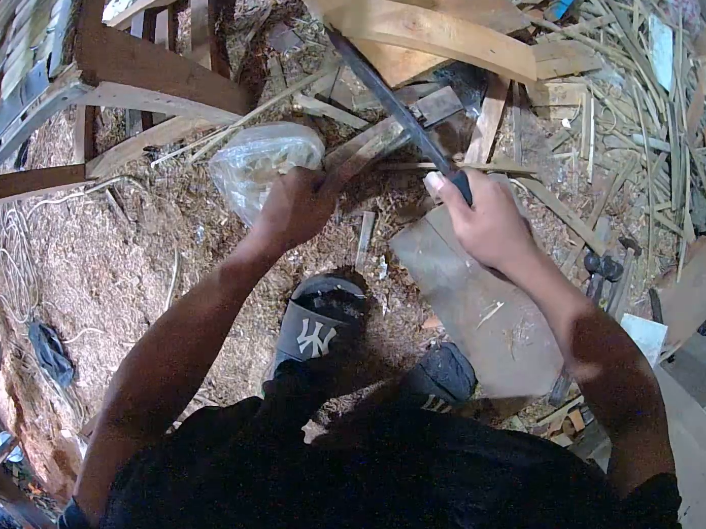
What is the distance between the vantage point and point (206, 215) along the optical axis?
0.436m

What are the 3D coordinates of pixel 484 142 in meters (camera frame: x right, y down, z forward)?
(0.186, -0.174, 0.390)

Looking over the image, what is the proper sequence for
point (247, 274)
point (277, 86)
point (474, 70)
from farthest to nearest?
point (277, 86)
point (474, 70)
point (247, 274)

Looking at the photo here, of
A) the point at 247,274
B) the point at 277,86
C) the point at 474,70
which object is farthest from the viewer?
the point at 277,86

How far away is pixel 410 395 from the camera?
19.77 inches

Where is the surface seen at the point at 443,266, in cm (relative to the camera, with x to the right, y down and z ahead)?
(12.8, 0.2, 43.2)

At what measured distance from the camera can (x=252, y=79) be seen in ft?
1.300

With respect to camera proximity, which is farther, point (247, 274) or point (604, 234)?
point (604, 234)

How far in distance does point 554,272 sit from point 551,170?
0.226 m

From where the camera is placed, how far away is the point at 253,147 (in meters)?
0.357

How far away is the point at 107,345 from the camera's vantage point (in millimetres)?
543

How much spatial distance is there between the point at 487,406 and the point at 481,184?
425 millimetres

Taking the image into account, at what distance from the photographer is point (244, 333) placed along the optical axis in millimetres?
519

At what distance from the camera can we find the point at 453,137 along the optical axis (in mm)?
420

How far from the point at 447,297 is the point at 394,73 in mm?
315

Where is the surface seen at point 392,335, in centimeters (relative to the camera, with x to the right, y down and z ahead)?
(6.3, 11.4, 48.9)

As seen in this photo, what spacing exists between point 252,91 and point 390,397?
0.552m

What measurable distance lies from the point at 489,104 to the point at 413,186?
17.1 centimetres

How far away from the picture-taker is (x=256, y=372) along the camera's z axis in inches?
21.20

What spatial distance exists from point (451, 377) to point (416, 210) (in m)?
0.273

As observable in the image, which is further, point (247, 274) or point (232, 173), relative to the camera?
point (232, 173)

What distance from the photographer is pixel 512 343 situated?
1.462 feet

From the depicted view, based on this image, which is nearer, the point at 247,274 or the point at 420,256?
the point at 247,274
